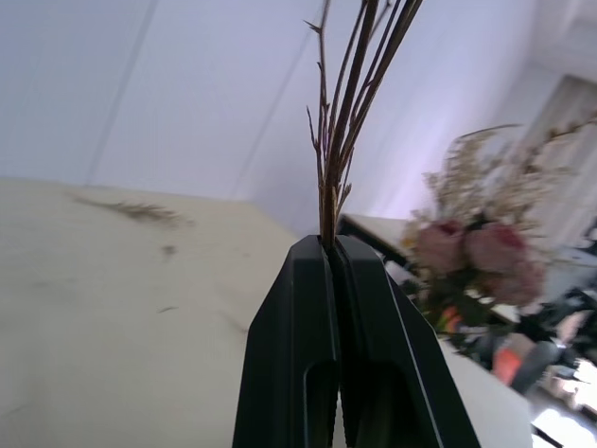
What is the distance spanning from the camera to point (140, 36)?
54.3 centimetres

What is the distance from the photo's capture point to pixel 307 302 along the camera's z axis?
0.218ft

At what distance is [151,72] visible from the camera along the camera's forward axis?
0.58m

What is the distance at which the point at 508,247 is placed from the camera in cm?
24.5

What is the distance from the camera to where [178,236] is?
23.09 inches

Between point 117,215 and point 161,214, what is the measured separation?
0.275ft

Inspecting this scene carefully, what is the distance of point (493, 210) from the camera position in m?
0.28

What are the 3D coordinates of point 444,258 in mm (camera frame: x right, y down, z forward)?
(109, 25, 278)

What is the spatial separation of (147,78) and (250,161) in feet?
1.02

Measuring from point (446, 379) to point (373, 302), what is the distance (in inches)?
0.67

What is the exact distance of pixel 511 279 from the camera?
25.4 centimetres

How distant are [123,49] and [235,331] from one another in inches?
17.01

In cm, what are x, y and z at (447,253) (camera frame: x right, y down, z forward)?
(11.0, 2.2, 27.5)

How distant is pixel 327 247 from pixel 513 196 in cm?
24.5

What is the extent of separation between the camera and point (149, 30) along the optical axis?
1.792 ft

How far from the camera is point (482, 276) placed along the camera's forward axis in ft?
0.87

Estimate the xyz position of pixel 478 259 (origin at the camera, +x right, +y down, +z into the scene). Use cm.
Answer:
(12.6, 2.5, 25.9)

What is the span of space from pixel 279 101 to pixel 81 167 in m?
0.42
